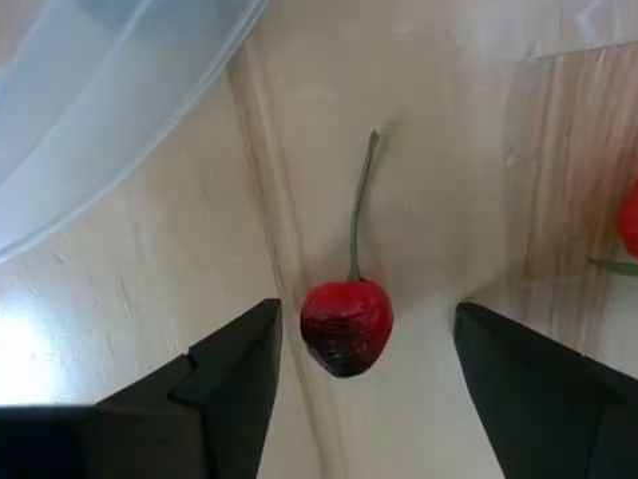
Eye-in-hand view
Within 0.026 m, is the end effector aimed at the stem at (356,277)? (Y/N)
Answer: Y
